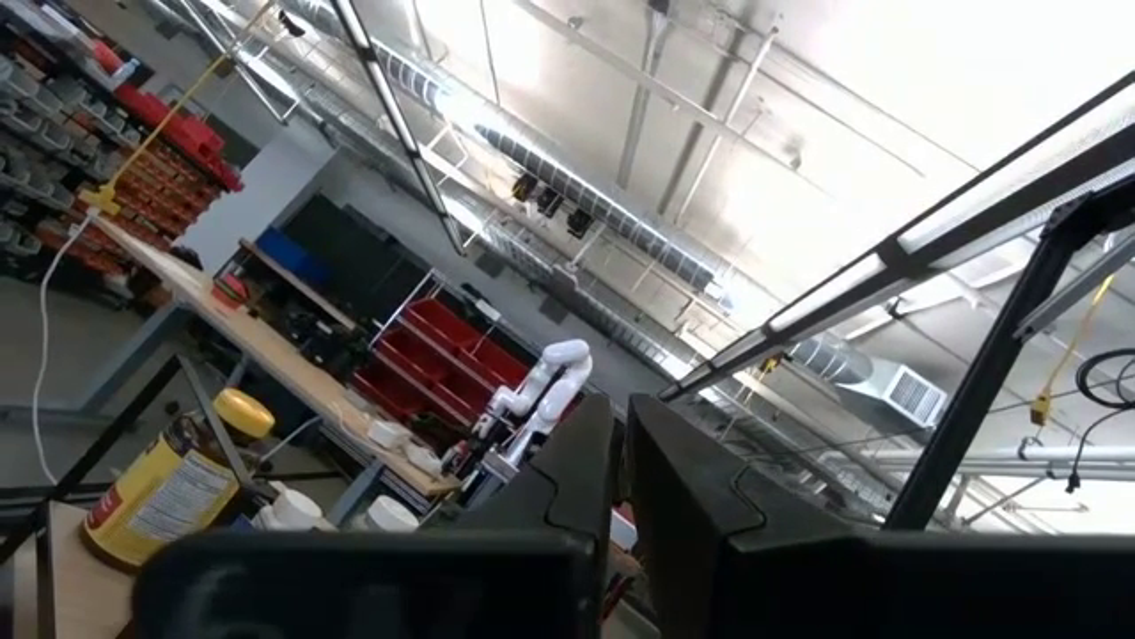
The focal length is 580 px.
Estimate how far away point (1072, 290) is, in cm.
77.7
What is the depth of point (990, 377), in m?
0.81
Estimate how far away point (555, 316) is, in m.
5.10
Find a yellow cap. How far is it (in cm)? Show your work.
Position in the image: (242, 410)
Edge pixels: (218, 396), (270, 431)
Size in pixels = sqrt((270 - 218)^2 + (431 - 396)^2) = 63 px
Actual size ≈ 4.8 cm
Distance from the camera = focal length * actual size / size in pixels = 580 * 4.8 / 63 = 44.2 cm
